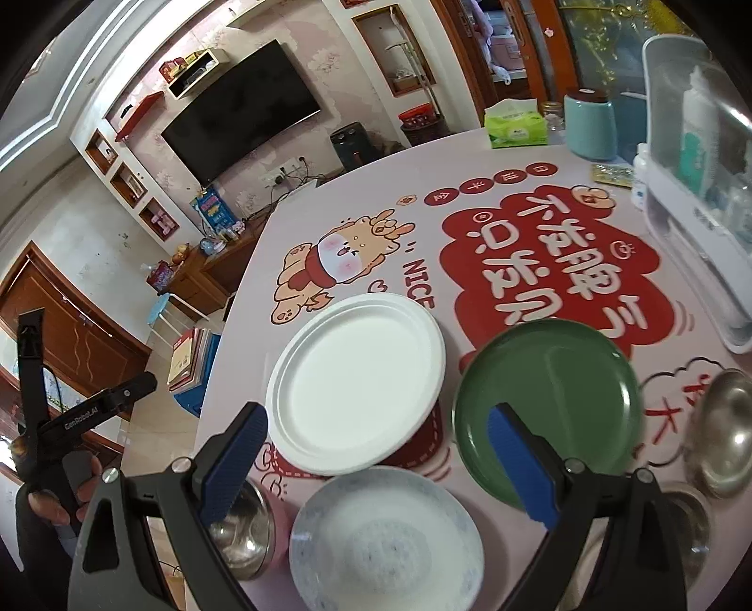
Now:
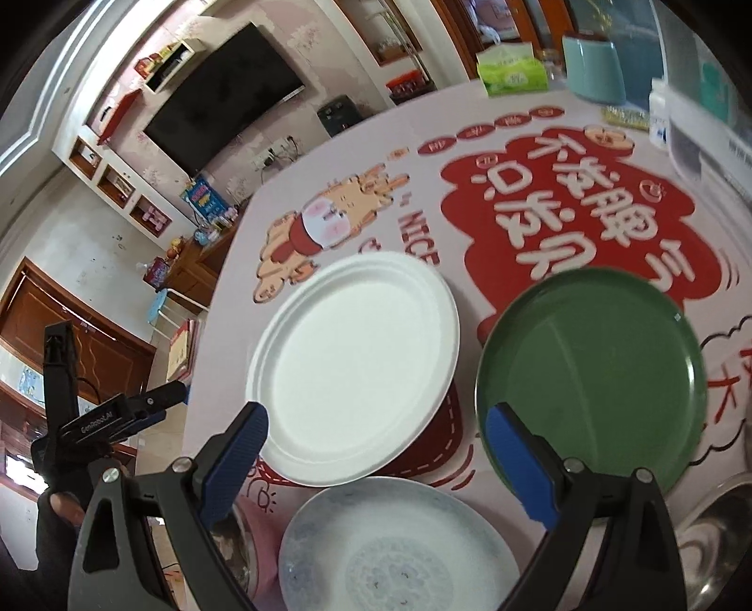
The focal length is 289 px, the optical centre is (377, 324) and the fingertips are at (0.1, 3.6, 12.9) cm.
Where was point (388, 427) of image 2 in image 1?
[386, 432]
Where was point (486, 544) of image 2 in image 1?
[458, 522]
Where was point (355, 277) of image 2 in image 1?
[363, 312]
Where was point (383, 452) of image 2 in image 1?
[382, 449]
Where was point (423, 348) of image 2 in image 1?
[416, 374]
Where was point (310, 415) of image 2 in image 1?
[321, 421]
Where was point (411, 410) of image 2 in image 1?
[405, 419]
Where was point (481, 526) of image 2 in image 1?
[455, 508]
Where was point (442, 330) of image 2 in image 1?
[431, 361]
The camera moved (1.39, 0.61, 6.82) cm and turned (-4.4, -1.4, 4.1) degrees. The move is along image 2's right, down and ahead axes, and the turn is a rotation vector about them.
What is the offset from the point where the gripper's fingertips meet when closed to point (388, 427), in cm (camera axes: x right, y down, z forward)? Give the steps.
In image 1: (386, 432)
Lens distortion: too large to triangulate
Depth by eye ≈ 20.4 cm
Right of the camera ≈ 0.8 cm
Down from the camera ≈ 7.6 cm
From the fingertips = (right, down, depth) - fingertips = (0.8, 7.6, 20.4) - (0.1, 3.6, 12.9) = (0.7, 4.0, 7.5) cm
Would closing now pinch that exact spot? no
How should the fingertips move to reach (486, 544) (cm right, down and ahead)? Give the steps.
In image 1: (458, 522)
Lens distortion: too large to triangulate
Depth by eye ≈ 12.7 cm
Right of the camera ≈ 6.6 cm
Down from the camera ≈ 13.3 cm
From the fingertips = (right, down, depth) - fingertips = (6.6, 13.3, 12.7) - (0.1, 3.6, 12.9) = (6.5, 9.7, -0.2) cm
Would closing now pinch that exact spot? no
